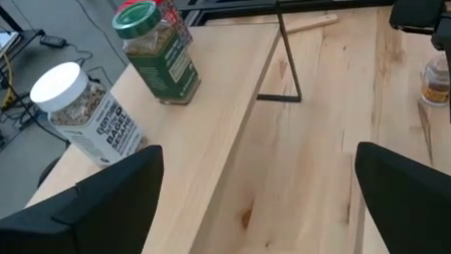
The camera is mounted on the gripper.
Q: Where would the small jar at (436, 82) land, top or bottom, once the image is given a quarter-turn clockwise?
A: bottom
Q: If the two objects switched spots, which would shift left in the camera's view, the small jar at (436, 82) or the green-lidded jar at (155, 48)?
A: the small jar
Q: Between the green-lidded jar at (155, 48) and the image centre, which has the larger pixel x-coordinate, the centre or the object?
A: the centre
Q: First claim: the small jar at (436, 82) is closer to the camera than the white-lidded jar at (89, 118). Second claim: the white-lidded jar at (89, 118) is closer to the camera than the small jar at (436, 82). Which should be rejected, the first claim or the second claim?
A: the first claim
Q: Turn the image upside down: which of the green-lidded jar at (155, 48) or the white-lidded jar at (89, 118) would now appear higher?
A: the white-lidded jar
